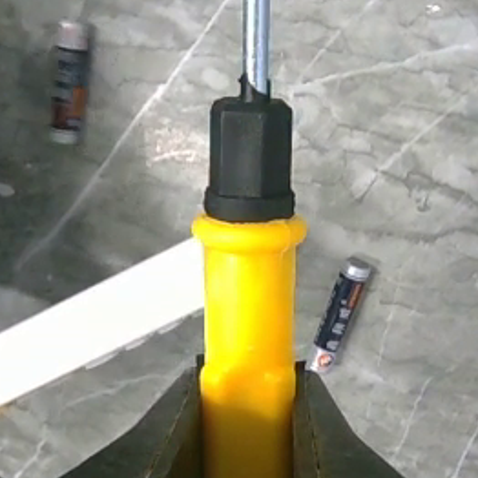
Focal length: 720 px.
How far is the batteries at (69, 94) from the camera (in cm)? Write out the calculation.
Real size: about 4.3 cm
Edges: (67, 143), (74, 21)
Apparent size = sqrt((74 - 67)^2 + (143 - 21)^2) = 122 px
Depth = focal length * real size / apparent size = 720 * 4.3 / 122 = 25.4 cm
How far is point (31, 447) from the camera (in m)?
0.318
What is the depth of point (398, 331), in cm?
25.4
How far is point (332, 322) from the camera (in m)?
0.250
